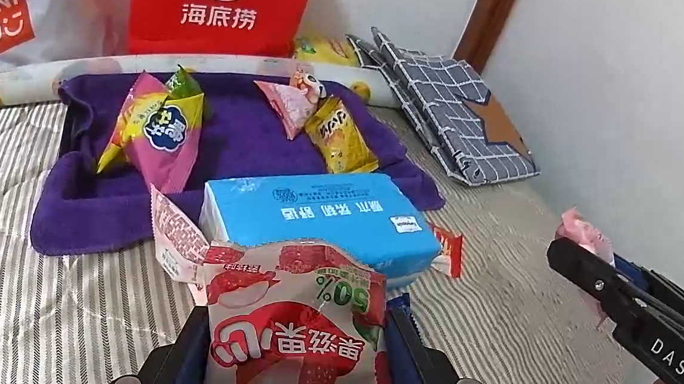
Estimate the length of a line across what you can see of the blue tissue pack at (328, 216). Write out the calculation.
Actual size ≈ 17.0 cm
Endpoints: (209, 181), (440, 249)
Apparent size = sqrt((440 - 209)^2 + (249 - 181)^2) = 241 px
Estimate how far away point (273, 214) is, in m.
0.223
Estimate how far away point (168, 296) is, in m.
0.229
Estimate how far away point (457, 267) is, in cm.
30.8
